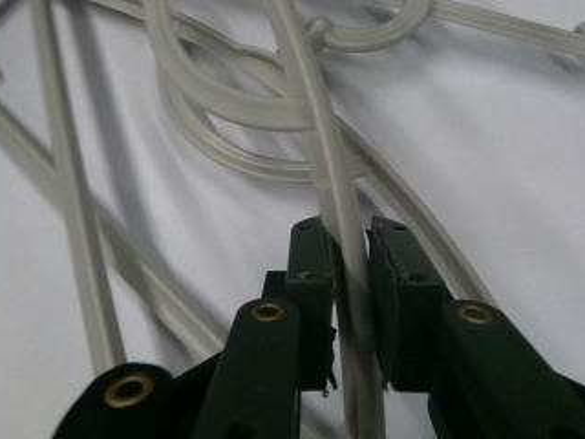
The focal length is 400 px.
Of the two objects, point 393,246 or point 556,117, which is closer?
point 393,246

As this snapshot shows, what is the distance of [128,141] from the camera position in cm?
18.1

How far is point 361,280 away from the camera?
0.094 m

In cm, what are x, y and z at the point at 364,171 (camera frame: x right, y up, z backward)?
(3.0, 2.0, -16.2)

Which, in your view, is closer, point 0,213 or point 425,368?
point 425,368

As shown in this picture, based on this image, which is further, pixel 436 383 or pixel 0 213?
pixel 0 213

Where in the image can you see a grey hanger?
(324,156)

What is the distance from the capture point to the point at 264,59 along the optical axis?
16.6 cm

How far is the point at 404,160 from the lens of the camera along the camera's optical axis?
172 mm

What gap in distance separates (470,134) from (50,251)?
0.608ft

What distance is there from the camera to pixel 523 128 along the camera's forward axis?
0.175m

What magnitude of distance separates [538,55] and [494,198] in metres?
0.085

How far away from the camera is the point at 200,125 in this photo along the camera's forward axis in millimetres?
170

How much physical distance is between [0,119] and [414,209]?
0.188 metres

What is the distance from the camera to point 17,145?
18.1 cm

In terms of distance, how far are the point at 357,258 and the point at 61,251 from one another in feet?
0.419

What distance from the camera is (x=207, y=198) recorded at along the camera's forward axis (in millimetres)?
169

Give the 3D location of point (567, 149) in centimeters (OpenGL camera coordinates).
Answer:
(12.2, 3.1, -17.0)
